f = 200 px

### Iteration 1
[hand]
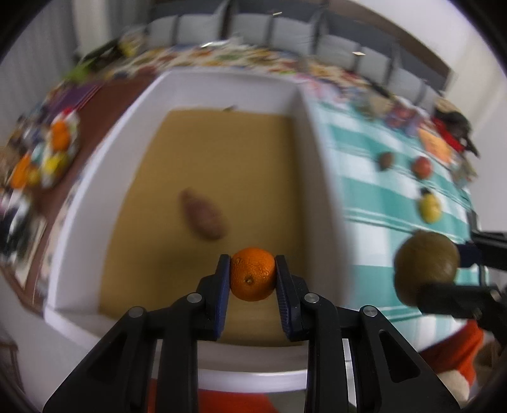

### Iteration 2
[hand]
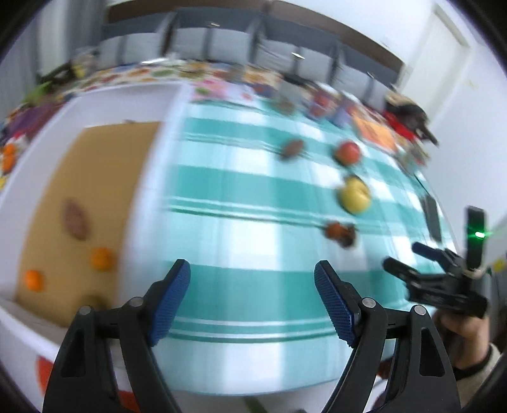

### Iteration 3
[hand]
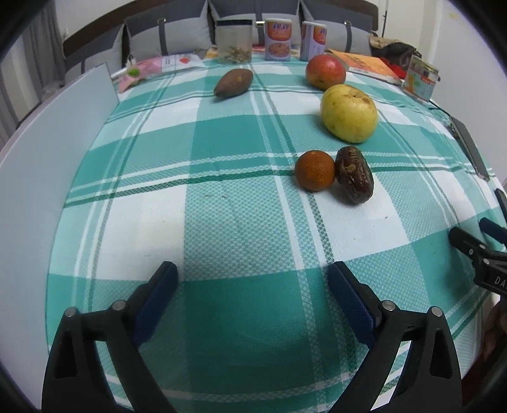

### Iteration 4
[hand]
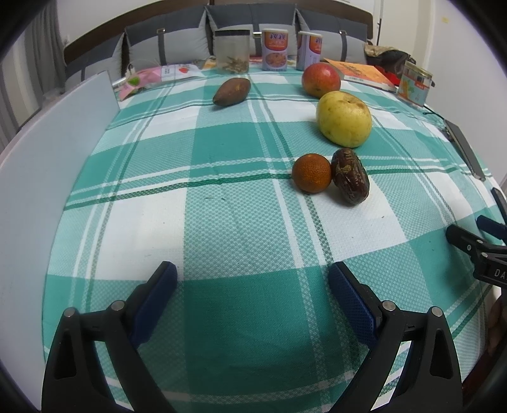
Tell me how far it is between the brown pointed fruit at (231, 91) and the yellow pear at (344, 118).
15.7 cm
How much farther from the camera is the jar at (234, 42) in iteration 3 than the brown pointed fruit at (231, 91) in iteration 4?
8.6 cm
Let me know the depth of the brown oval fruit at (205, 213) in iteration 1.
23.4 cm
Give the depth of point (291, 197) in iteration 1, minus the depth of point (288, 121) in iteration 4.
8.2 cm
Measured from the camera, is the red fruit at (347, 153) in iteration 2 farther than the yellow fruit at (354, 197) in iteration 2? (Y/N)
Y
